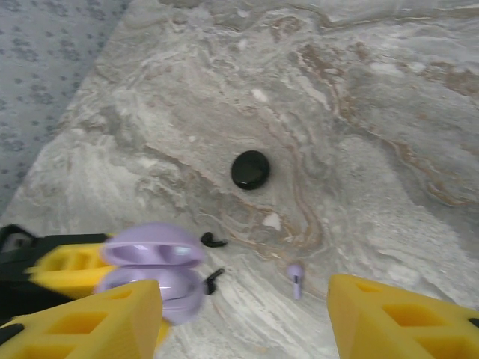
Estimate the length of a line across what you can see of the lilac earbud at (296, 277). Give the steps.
Physical size ≈ 3.3 cm
Opposite edges: (296, 264), (296, 298)
Apparent size = 298 - 264 = 34 px
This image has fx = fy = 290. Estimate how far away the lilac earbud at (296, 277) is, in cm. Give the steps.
Depth = focal length · physical size / apparent size = 290 · 3.3 / 34 = 28.1 cm
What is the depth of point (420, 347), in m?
0.054
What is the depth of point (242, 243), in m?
0.331
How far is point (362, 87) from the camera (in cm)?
34.0
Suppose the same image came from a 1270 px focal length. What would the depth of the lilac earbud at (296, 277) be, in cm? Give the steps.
Depth = focal length · physical size / apparent size = 1270 · 3.3 / 34 = 123.3 cm
